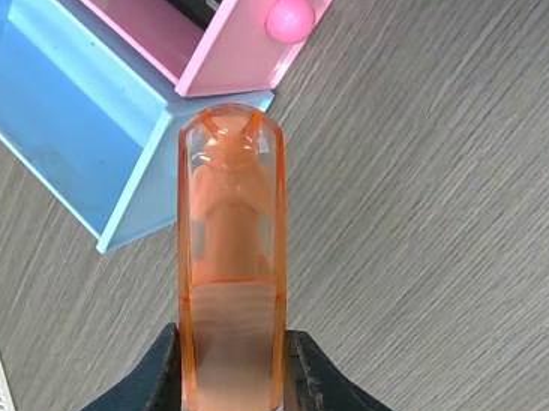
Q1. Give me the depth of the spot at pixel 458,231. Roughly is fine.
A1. It's roughly 25 cm from the lens.

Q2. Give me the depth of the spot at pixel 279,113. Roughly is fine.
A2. It's roughly 28 cm from the lens.

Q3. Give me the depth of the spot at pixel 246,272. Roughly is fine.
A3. It's roughly 13 cm from the lens.

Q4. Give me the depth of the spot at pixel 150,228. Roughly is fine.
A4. It's roughly 27 cm from the lens.

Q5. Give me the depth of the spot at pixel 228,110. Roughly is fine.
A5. It's roughly 12 cm from the lens.

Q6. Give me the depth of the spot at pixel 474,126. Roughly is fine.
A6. It's roughly 25 cm from the lens.

